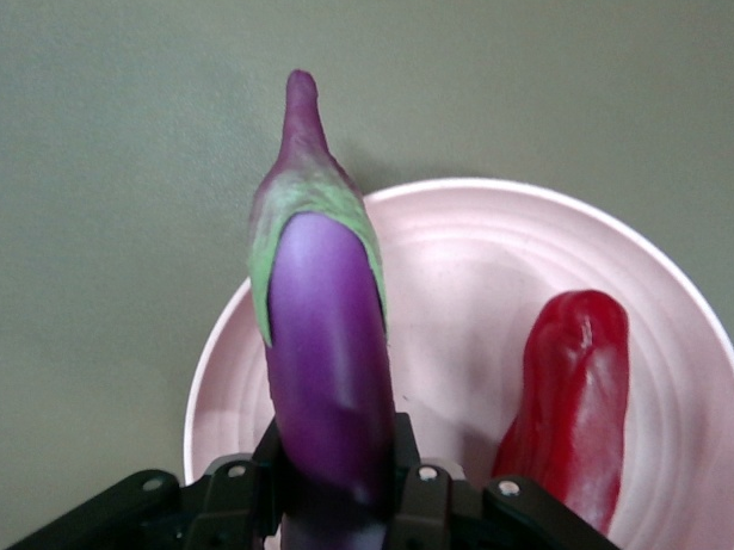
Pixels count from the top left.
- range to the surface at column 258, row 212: 0.126 metres
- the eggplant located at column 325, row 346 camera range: 0.118 metres
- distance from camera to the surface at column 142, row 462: 0.197 metres
